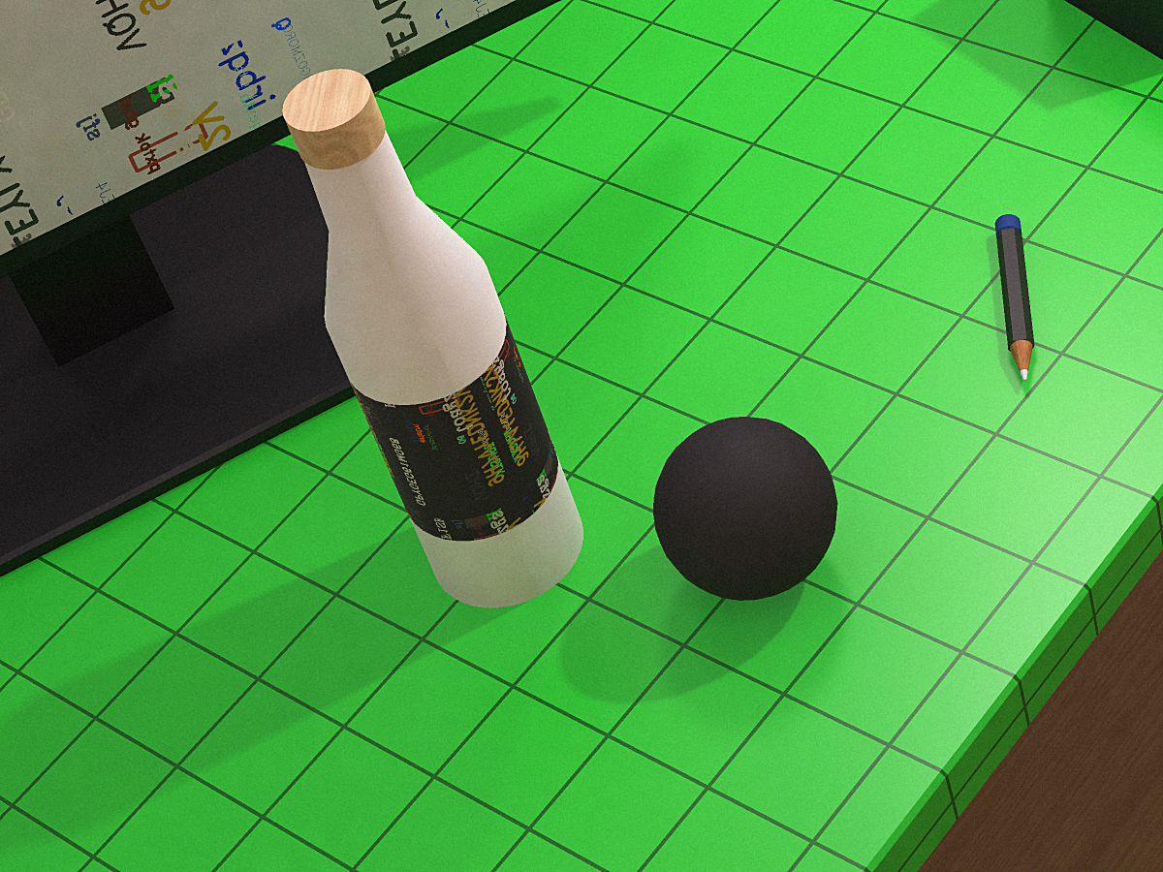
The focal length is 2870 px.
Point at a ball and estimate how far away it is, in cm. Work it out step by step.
Pixel: (745, 508)
Endpoints: (653, 508), (836, 508)
Size in pixels = 836 - 653 = 183 px
Physical size: about 6.5 cm
Distance = focal length * physical size / size in pixels = 2870 * 6.5 / 183 = 101.9 cm
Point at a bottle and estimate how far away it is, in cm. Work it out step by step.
Pixel: (432, 360)
Endpoints: (345, 370), (500, 303)
Size in pixels = sqrt((500 - 345)^2 + (370 - 303)^2) = 169 px
Physical size: about 5.9 cm
Distance = focal length * physical size / size in pixels = 2870 * 5.9 / 169 = 100.2 cm
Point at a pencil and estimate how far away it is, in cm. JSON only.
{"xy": [1015, 291], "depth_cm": 111.5}
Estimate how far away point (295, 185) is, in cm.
126.1
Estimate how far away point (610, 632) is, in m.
1.06
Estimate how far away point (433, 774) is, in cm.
103.7
